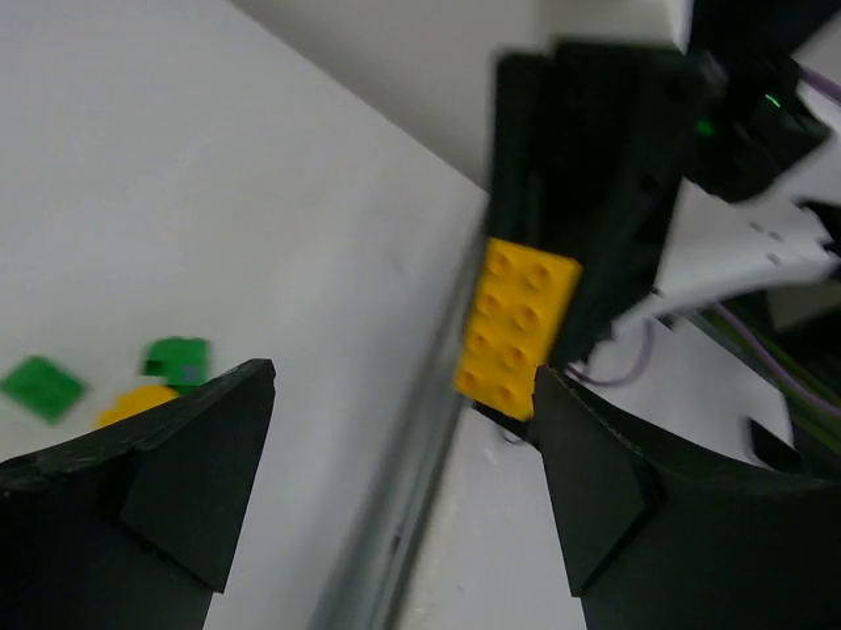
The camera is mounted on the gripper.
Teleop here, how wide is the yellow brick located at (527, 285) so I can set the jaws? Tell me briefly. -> Around 3.4 centimeters, I'd say.
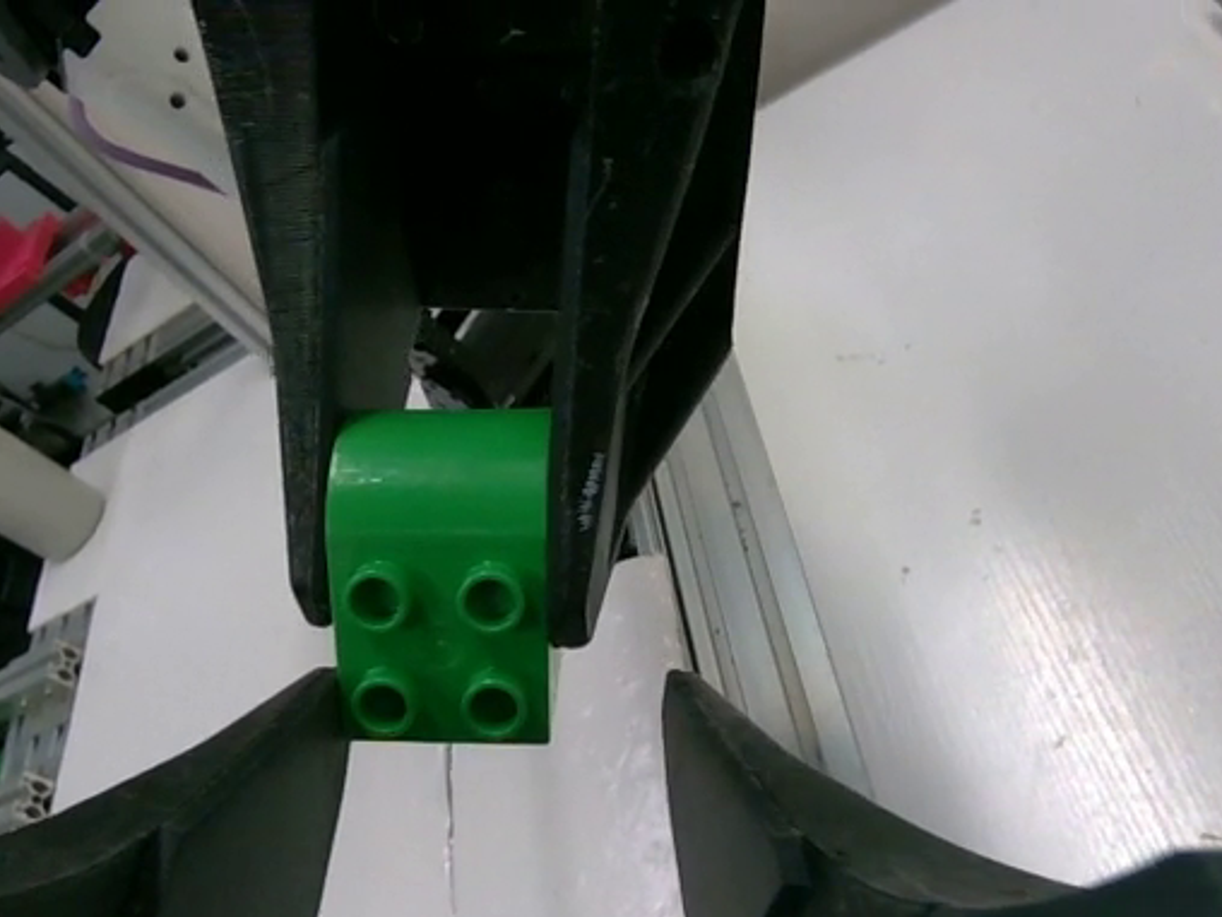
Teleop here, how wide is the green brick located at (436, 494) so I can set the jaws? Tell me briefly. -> Around 3.1 centimeters, I'd say.
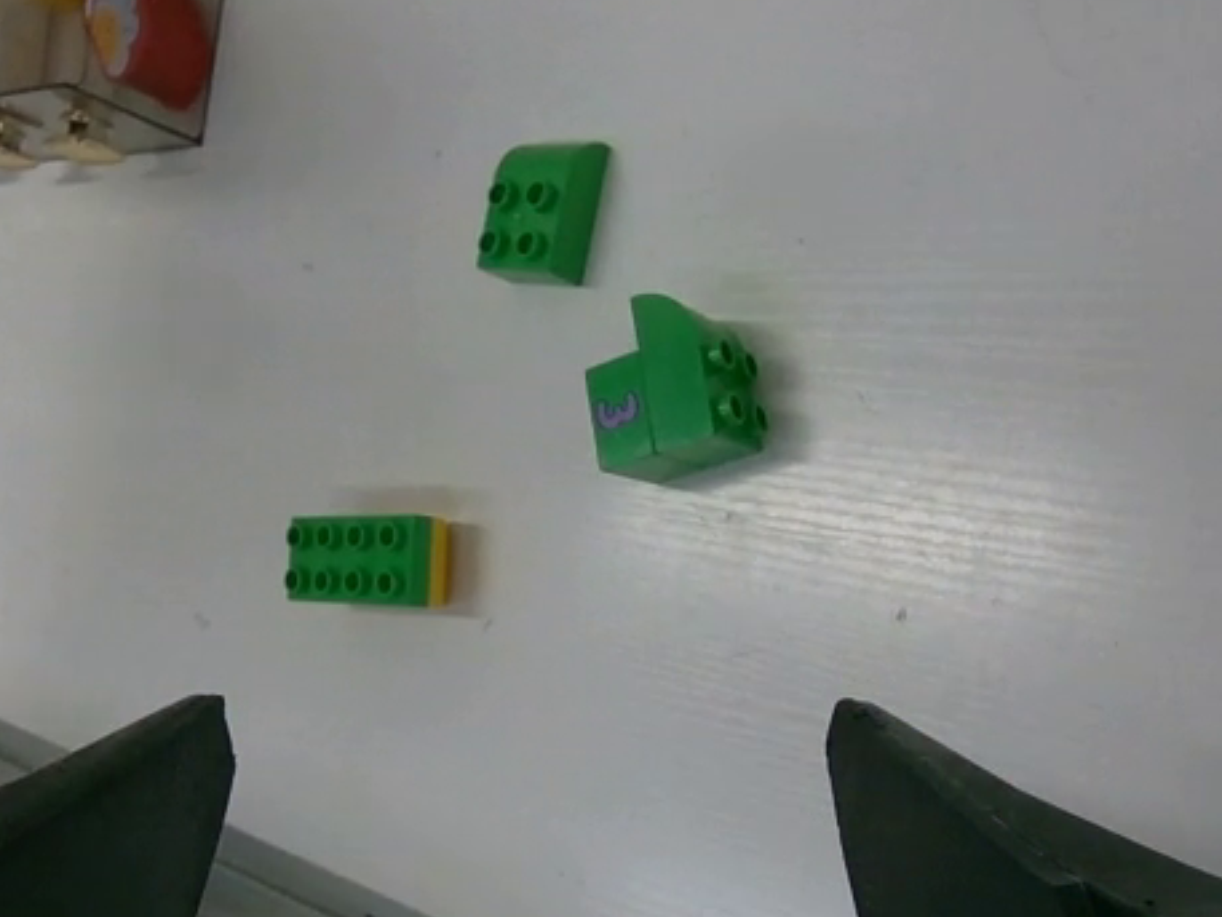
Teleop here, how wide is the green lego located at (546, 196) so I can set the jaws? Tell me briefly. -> Around 3.7 centimeters, I'd say.
